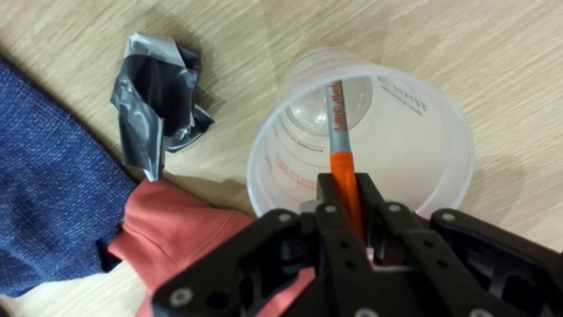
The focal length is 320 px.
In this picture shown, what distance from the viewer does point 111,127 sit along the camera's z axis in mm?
236

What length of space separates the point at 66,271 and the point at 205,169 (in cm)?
14.8

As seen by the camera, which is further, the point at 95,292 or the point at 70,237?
the point at 95,292

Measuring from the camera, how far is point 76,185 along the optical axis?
9.55 inches

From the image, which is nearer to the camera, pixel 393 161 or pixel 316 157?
pixel 393 161

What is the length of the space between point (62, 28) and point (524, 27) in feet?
0.974

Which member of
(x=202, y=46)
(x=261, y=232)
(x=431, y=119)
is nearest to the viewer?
(x=261, y=232)

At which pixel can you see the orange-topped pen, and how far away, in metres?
(342, 163), 0.162 metres

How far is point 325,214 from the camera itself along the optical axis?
12.4 centimetres

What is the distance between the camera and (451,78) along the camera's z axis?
227 mm

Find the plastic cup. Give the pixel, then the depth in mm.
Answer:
[409,142], 181 mm

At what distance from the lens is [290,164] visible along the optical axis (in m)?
0.192

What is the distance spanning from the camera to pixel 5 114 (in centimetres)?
22.2

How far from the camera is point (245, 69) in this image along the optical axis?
0.220m

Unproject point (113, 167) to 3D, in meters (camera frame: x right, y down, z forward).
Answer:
(-0.127, 0.006, 0.241)

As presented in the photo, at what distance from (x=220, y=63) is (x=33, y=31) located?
11.8cm

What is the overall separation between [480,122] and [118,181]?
0.915 feet

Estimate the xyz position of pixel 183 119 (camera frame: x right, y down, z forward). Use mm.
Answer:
(-66, -26, 210)

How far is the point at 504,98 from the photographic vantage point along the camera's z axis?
0.236 metres
